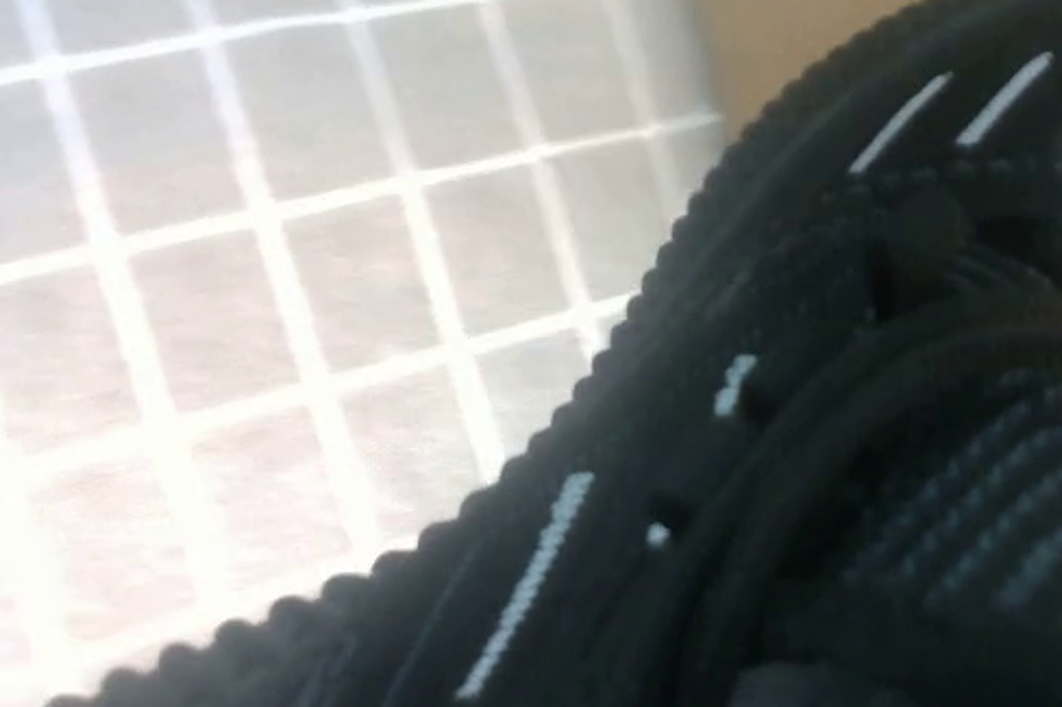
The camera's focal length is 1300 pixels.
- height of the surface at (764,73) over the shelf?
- approx. 3.8 centimetres
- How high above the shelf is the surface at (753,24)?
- approx. 3.8 centimetres
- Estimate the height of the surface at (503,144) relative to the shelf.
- approx. 0.0 centimetres
